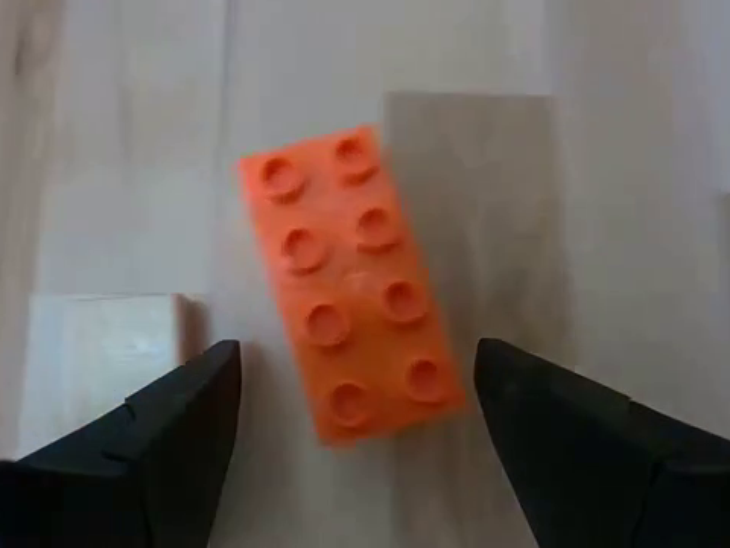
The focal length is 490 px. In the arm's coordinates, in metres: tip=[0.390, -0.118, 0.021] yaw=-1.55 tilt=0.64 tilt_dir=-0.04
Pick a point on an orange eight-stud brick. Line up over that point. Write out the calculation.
Orange eight-stud brick: at (352, 282)
Spot straight below the gripper: (357, 365)
Offset right in the picture ≈ -0.003 m
Offset up in the picture ≈ 0.015 m
Picture right, in the arm's axes = (cos(yaw), sin(yaw)) = (cos(-1.55), sin(-1.55)) = (0.021, -1.000)
Picture up, in the arm's axes = (-sin(yaw), cos(yaw)) = (1.000, 0.021)
Move = offset right · picture right + offset up · picture up = -0.003 · (0.021, -1.000) + 0.015 · (1.000, 0.021) = (0.015, 0.003) m
Target = tip + move = (0.390, -0.118) + (0.015, 0.003) = (0.405, -0.115) m
Length of the move = √(0.015² + 0.003²) = 0.015 m
Lined up to begin with (within 0.02 m)? 0.015 < 0.02, so yes
